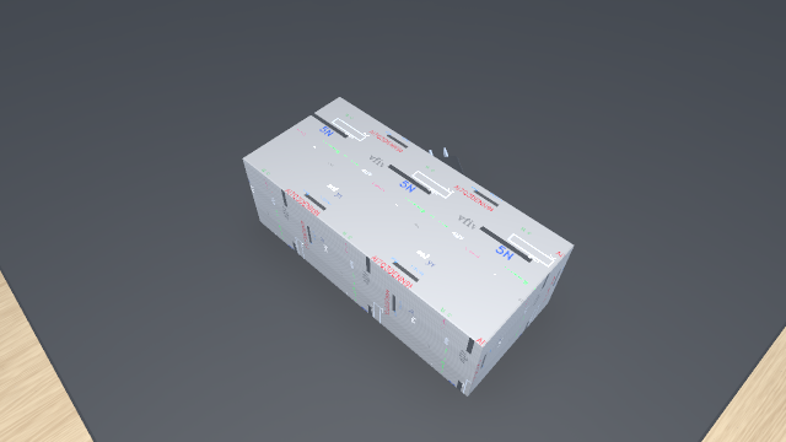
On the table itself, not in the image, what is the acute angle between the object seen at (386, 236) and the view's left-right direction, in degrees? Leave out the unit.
43

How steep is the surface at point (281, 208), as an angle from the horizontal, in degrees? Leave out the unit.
90

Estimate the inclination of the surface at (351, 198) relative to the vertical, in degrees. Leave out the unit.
90

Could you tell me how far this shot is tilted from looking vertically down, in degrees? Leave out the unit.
39

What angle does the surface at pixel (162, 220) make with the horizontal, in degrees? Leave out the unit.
0

